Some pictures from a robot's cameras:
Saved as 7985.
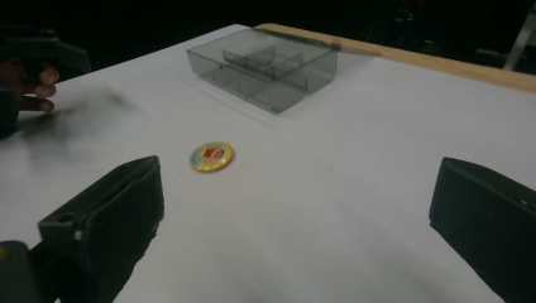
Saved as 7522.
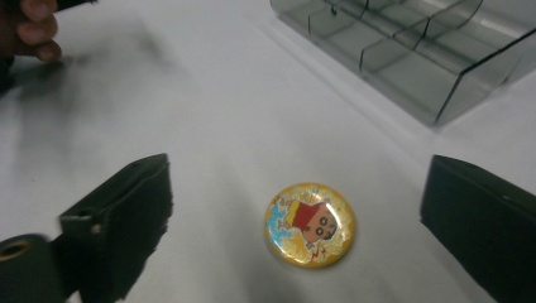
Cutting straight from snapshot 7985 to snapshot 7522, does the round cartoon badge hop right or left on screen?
Right.

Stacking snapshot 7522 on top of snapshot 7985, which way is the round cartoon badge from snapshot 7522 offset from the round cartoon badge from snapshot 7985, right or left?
Right.

